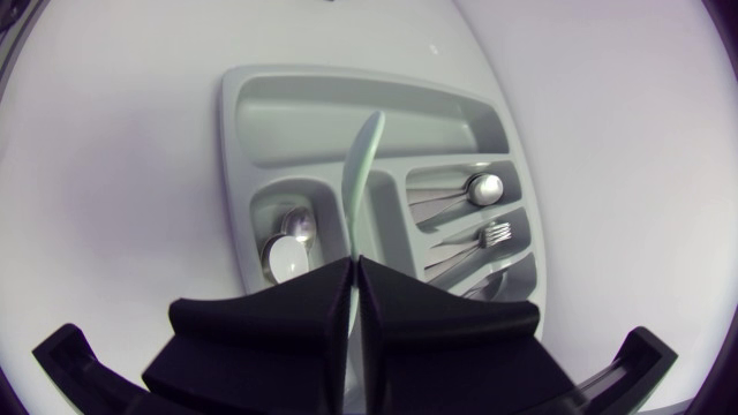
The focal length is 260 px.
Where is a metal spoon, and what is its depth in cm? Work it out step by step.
Location: (298, 223)
Opposite edges: (285, 214), (315, 234)
Apparent size = sqrt((315 - 285)^2 + (234 - 214)^2) = 36 px
Physical size: about 2.6 cm
Depth = focal length * physical size / apparent size = 260 * 2.6 / 36 = 18.8 cm
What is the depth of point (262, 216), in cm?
17.7
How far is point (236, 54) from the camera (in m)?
0.20
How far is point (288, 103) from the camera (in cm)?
20.7
